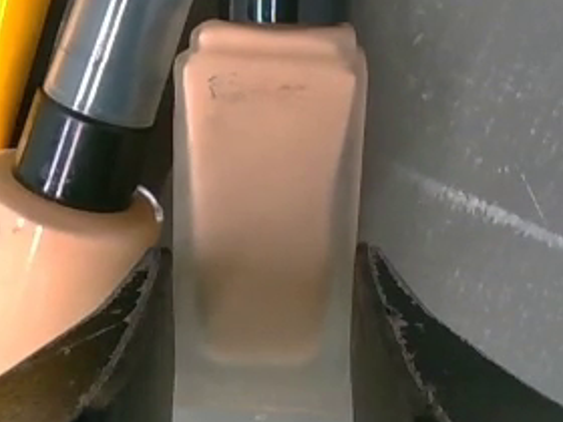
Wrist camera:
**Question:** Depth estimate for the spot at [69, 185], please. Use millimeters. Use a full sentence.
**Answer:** The estimated depth of the spot at [69, 185] from the camera is 138 millimeters.

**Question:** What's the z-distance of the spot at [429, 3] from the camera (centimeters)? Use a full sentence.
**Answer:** From where the picture was taken, the spot at [429, 3] is about 15.1 centimeters away.

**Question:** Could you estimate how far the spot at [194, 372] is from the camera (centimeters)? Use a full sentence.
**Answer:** The depth of the spot at [194, 372] is 14.6 centimeters.

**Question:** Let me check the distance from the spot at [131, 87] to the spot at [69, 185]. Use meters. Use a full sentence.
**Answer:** The spot at [131, 87] and the spot at [69, 185] are 0.020 meters apart.

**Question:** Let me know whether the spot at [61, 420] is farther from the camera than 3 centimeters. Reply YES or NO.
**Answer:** YES

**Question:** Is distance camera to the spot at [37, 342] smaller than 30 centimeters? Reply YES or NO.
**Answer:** YES

